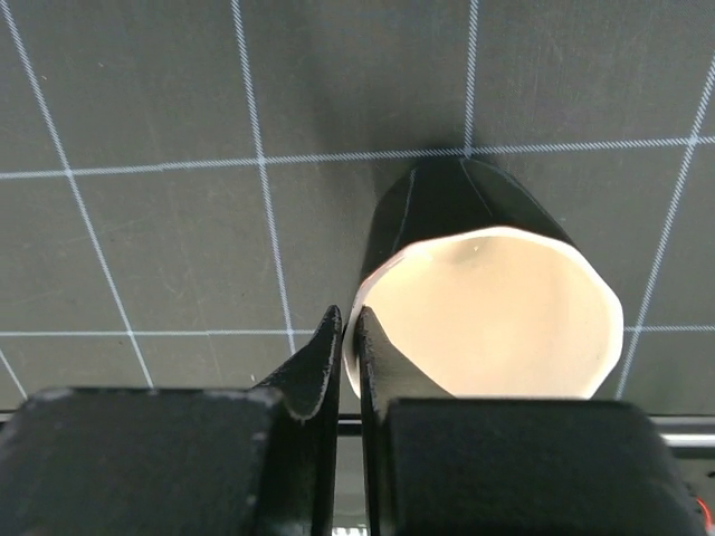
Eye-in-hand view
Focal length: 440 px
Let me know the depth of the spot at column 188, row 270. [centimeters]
About 26.1 cm.

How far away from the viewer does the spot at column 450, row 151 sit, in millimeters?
It's roughly 216 mm from the lens.

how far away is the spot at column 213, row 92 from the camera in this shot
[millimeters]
Estimated at 212 mm.

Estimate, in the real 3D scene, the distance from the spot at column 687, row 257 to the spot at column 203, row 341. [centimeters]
Straight line: 28.8 cm.

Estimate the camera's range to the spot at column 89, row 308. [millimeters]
Roughly 281 mm.

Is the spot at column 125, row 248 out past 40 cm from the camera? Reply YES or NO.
NO

